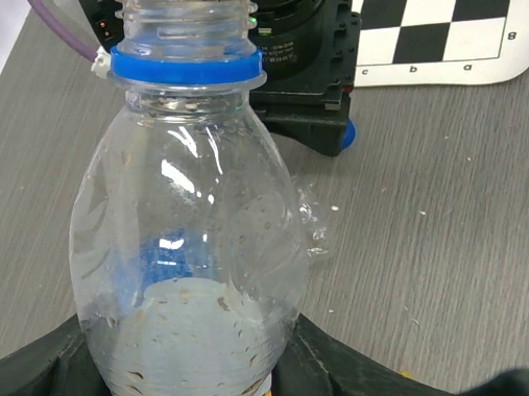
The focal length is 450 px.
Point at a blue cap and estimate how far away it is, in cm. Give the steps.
Location: (135, 68)
Edge pixels: (110, 65), (261, 68)
Span in pixels = √((261 - 110)² + (68 - 65)²) = 151 px
Real span ≈ 2.8 cm
Depth = focal length × real span / span in pixels = 450 × 2.8 / 151 = 8.3 cm
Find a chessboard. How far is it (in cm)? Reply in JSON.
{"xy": [448, 42], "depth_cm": 34.9}
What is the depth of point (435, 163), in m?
0.326
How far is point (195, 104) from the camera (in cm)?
8.3
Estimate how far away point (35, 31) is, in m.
0.632
